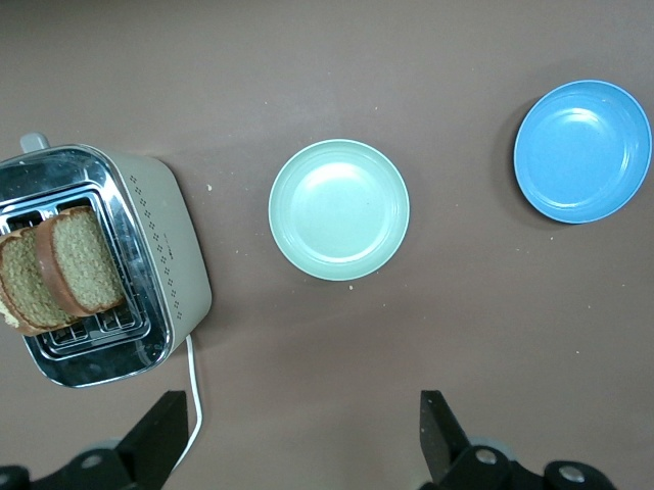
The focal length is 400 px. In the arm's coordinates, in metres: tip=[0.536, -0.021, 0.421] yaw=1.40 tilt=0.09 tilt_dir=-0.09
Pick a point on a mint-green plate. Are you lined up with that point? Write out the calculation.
Mint-green plate: pixel (339, 196)
Spot straight below the gripper: (321, 241)
Gap right in the image ≈ 0.029 m
Gap up in the image ≈ 0.065 m
Image right, in the arm's axes = (cos(yaw), sin(yaw)) = (cos(1.40), sin(1.40)) = (0.170, 0.985)
Image up, in the arm's axes = (-sin(yaw), cos(yaw)) = (-0.985, 0.170)
Move = gap right × image right + gap up × image up = 0.029 × (0.170, 0.985) + 0.065 × (-0.985, 0.170) = (-0.059, 0.040) m
Target = tip + move = (0.536, -0.021) + (-0.059, 0.040) = (0.477, 0.019) m
Length of the move = √((-0.059)² + 0.040²) = 0.071 m
Lined up (within 0.02 m)? 0.071 ≥ 0.02, so no
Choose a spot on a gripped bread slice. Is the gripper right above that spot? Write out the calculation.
Gripped bread slice: pixel (78, 267)
Spot straight below the gripper: (321, 241)
Gap right in the image ≈ -0.230 m
Gap up in the image ≈ 0.013 m, after correcting for the viewing angle (in raw pixels, the point is below the landing spot)
Image right, in the arm's axes = (cos(yaw), sin(yaw)) = (cos(1.40), sin(1.40)) = (0.170, 0.985)
Image up, in the arm's axes = (-sin(yaw), cos(yaw)) = (-0.985, 0.170)
Move = gap right × image right + gap up × image up = -0.230 × (0.170, 0.985) + 0.013 × (-0.985, 0.170) = (-0.052, -0.224) m
Target = tip + move = (0.536, -0.021) + (-0.052, -0.224) = (0.484, -0.245) m
Length of the move = √((-0.052)² + (-0.224)²) = 0.230 m
Lined up (within 0.02 m)? 0.230 ≥ 0.02, so no
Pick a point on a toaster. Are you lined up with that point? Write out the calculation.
Toaster: pixel (133, 193)
Spot straight below the gripper: (321, 241)
Gap right in the image ≈ -0.192 m
Gap up in the image ≈ 0.080 m
Image right, in the arm's axes = (cos(yaw), sin(yaw)) = (cos(1.40), sin(1.40)) = (0.170, 0.985)
Image up, in the arm's axes = (-sin(yaw), cos(yaw)) = (-0.985, 0.170)
Move = gap right × image right + gap up × image up = -0.192 × (0.170, 0.985) + 0.080 × (-0.985, 0.170) = (-0.111, -0.176) m
Target = tip + move = (0.536, -0.021) + (-0.111, -0.176) = (0.425, -0.197) m
Length of the move = √((-0.111)² + (-0.176)²) = 0.208 m
Lined up (within 0.02 m)? 0.208 ≥ 0.02, so no
